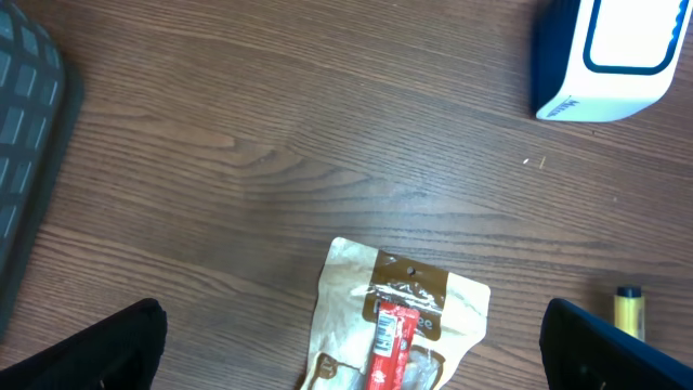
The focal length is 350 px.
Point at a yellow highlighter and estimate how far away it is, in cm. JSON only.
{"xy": [629, 299], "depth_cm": 31.6}
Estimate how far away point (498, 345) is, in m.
0.33
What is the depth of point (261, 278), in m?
0.33
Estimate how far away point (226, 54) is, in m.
0.34
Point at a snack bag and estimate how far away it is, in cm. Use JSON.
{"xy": [376, 285], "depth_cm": 31.3}
